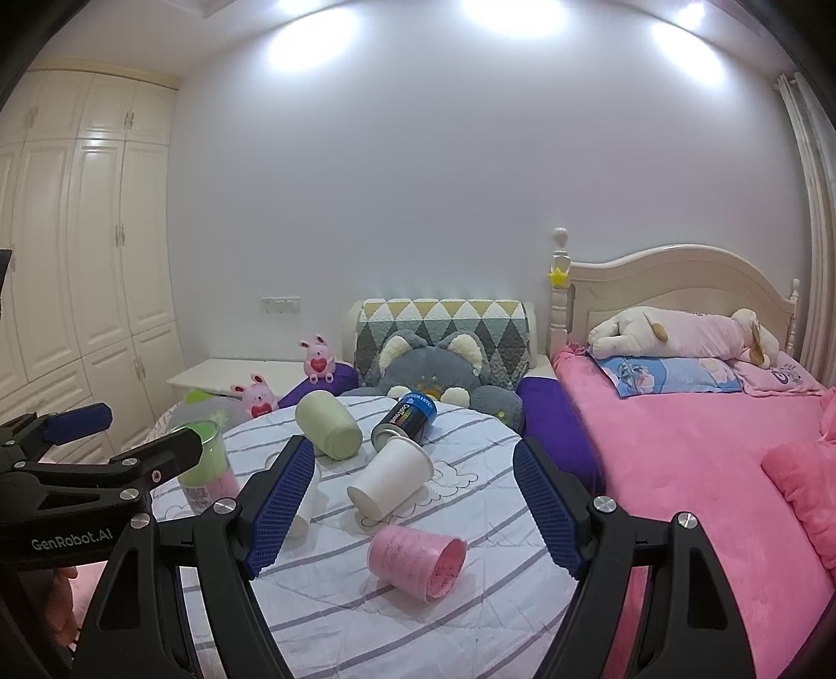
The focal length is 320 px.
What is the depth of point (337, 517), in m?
0.338
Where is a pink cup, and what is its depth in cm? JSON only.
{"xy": [419, 562], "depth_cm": 22.1}
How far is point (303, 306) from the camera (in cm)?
148.9
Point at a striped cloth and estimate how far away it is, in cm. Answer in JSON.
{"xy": [335, 621], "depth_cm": 20.4}
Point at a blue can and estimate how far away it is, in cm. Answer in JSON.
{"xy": [410, 418], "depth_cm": 45.3}
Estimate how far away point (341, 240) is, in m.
1.336
